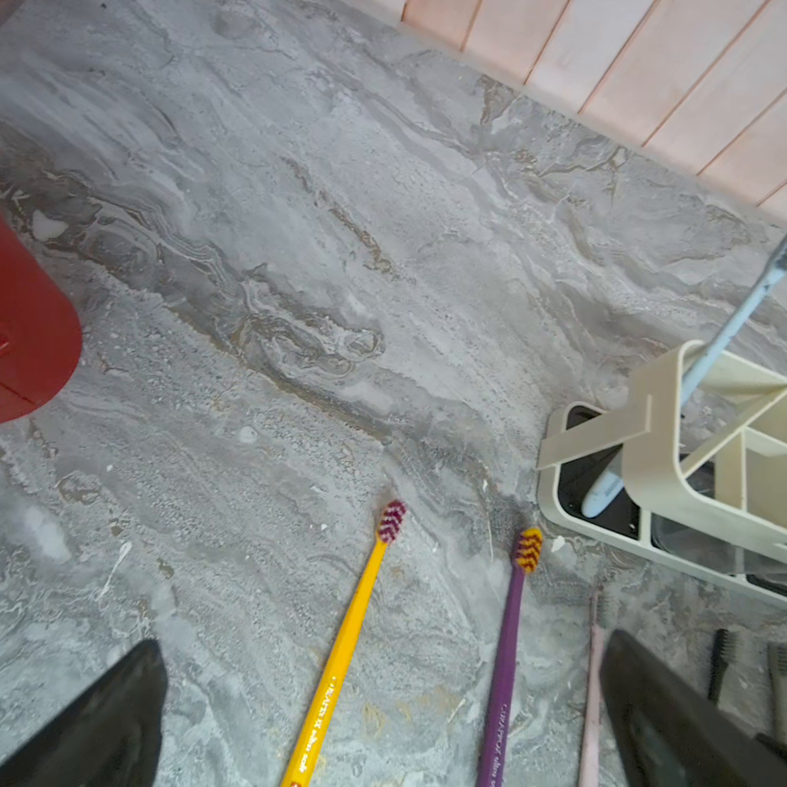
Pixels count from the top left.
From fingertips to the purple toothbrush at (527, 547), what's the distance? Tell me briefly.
I'd put it at 20.3 cm.
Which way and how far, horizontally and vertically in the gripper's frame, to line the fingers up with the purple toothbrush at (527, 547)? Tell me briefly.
Shift 9.0 cm right and 11.2 cm down.
